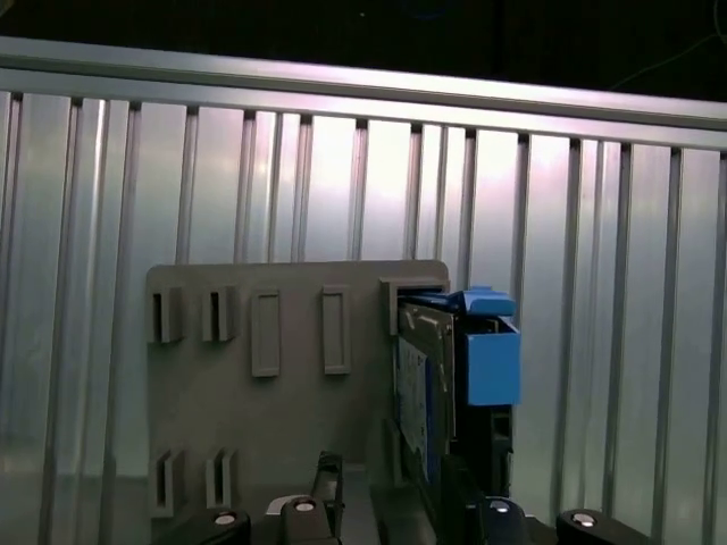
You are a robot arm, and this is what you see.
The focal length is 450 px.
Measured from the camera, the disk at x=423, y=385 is 21.2cm away.
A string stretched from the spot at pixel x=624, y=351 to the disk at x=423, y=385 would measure 20.3cm.
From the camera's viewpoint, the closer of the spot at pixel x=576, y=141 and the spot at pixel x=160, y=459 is the spot at pixel x=160, y=459.
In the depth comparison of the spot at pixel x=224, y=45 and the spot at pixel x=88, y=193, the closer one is the spot at pixel x=88, y=193.
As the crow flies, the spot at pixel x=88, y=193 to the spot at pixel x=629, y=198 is 38.6cm.
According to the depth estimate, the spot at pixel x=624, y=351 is 33.0cm from the camera.
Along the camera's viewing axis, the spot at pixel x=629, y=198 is 33.0cm out.
